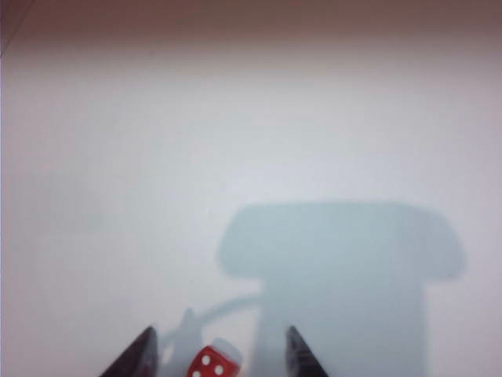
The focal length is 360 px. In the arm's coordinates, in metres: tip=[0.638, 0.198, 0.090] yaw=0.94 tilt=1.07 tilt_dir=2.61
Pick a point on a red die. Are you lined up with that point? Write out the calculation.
Red die: pixel (212, 364)
Spot straight below the gripper: (247, 340)
Gap right in the image ≈ -0.008 m
Gap up in the image ≈ -0.008 m
Image right, in the arm's axes = (cos(yaw), sin(yaw)) = (cos(0.94), sin(0.94)) = (0.590, 0.808)
Image up, in the arm's axes = (-sin(yaw), cos(yaw)) = (-0.808, 0.590)
Move = gap right × image right + gap up × image up = -0.008 × (0.590, 0.808) + (-0.008) × (-0.808, 0.590) = (0.002, -0.011) m
Target = tip + move = (0.638, 0.198) + (0.002, -0.011) = (0.640, 0.187) m
Distance to move = √(0.002² + (-0.011)²) = 0.011 m
Lined up (within 0.02 m)? 0.011 < 0.02, so yes
